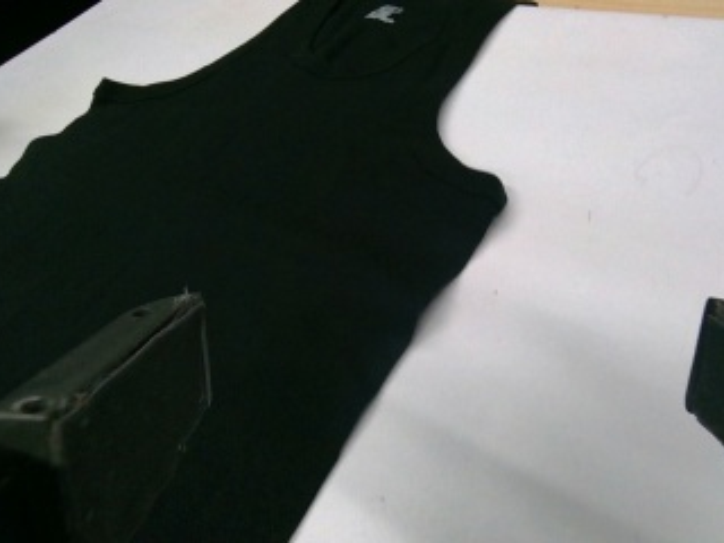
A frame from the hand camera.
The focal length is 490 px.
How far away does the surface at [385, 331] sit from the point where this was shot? 0.215 m.
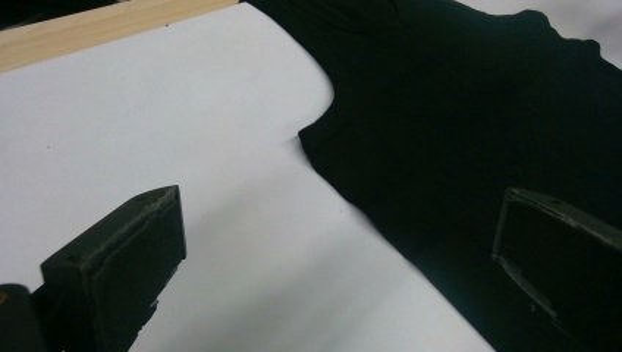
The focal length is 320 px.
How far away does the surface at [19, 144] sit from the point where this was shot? 0.218 m.
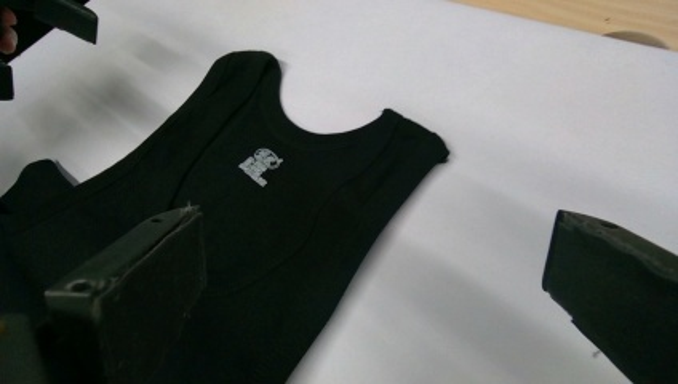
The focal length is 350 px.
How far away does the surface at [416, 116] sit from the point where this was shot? 0.231 m.
